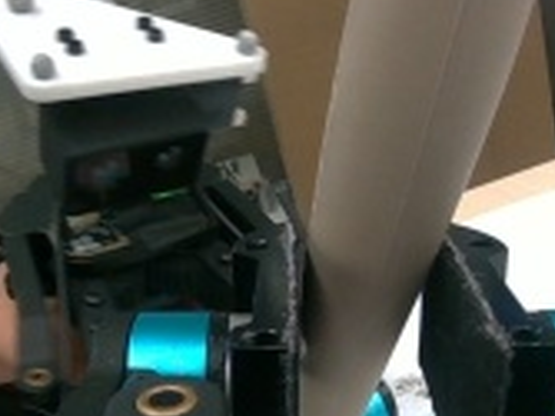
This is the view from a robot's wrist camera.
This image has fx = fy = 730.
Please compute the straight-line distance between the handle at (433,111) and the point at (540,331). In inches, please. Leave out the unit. 1.1
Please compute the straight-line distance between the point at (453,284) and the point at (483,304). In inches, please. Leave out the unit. 0.4
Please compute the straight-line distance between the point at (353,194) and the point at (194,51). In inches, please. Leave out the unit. 4.7
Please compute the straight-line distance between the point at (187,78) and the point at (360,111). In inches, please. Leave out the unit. 4.5
